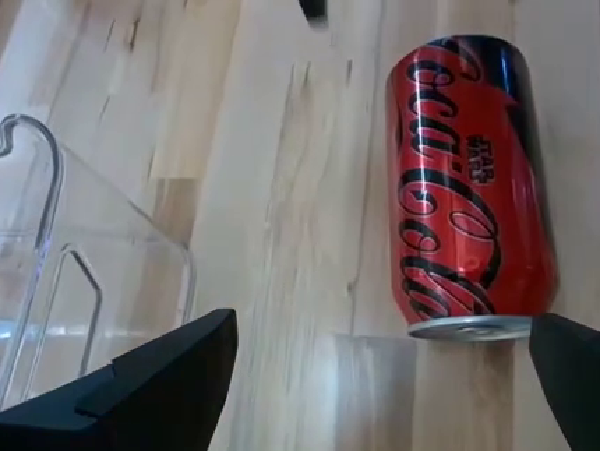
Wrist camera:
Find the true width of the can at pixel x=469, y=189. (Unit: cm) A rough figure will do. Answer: 6 centimeters
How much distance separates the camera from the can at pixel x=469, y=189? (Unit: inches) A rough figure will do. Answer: 6 inches
